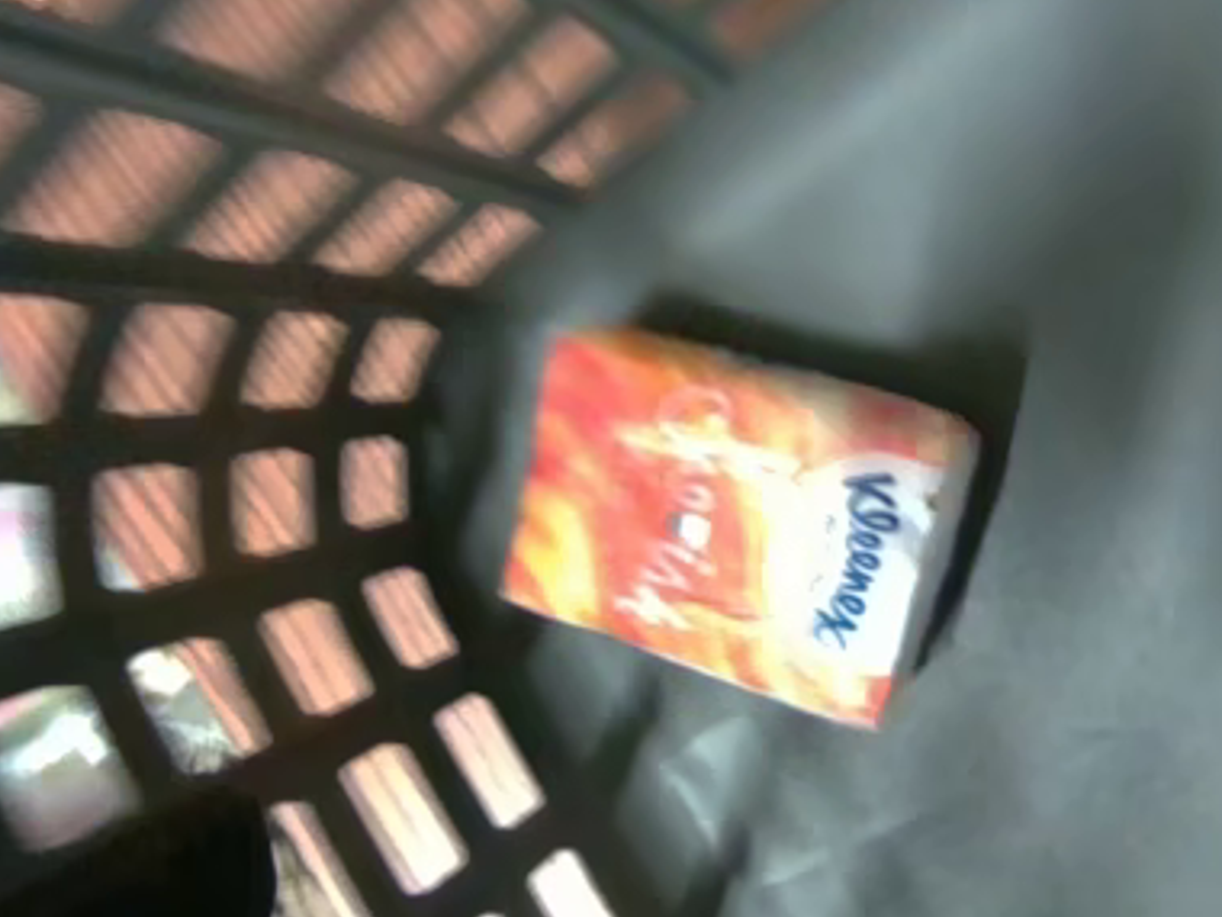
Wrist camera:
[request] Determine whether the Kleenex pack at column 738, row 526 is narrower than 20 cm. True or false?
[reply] True.
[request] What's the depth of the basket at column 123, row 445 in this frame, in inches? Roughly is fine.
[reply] Roughly 6 in.
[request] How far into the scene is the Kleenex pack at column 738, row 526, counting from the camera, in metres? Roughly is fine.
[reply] Roughly 0.17 m.
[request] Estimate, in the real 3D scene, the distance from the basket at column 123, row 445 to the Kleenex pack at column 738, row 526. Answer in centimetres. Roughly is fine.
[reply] Roughly 9 cm.
